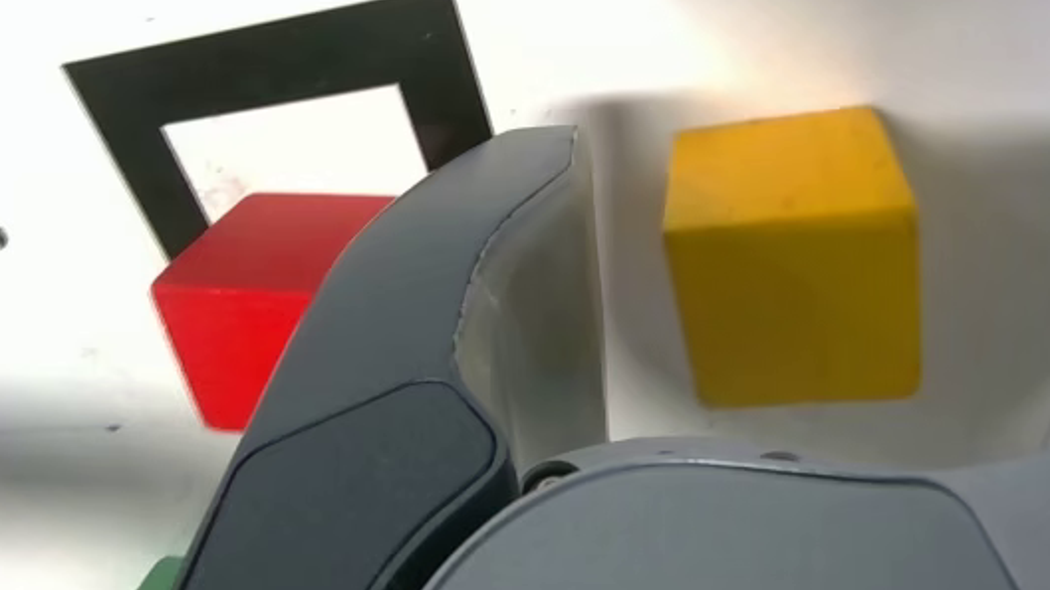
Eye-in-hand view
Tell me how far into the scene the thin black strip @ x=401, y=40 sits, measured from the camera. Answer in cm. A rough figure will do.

Roughly 16 cm from the viewpoint.

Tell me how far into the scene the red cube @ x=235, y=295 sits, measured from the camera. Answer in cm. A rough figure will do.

Roughly 15 cm from the viewpoint.

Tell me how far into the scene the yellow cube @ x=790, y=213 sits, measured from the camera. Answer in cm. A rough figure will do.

Roughly 12 cm from the viewpoint.

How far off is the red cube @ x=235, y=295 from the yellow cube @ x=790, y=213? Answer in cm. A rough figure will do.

Straight line: 11 cm.

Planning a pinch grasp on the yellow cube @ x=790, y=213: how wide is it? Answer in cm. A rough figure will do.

Probably around 4 cm.

